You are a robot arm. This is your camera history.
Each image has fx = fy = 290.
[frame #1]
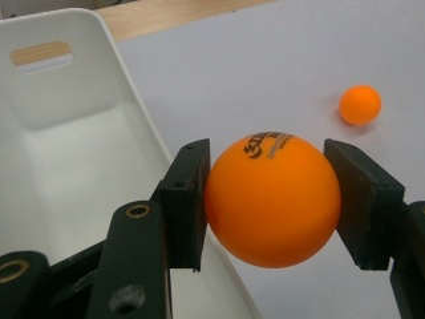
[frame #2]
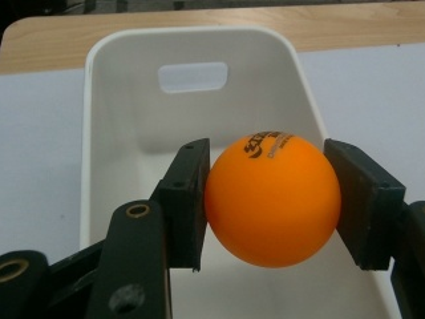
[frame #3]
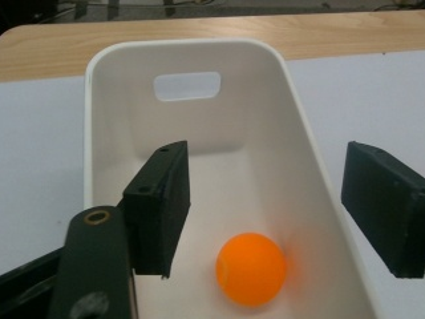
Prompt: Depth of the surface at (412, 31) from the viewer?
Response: about 14.4 inches

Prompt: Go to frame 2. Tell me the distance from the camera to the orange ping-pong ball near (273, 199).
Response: about 3.0 inches

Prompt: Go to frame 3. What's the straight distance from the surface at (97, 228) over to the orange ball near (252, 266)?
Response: about 4.7 inches

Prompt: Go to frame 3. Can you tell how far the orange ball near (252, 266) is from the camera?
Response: about 6.6 inches

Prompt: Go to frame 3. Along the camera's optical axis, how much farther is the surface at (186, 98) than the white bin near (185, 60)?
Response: about 1.0 inches

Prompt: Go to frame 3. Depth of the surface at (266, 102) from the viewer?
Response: about 6.8 inches

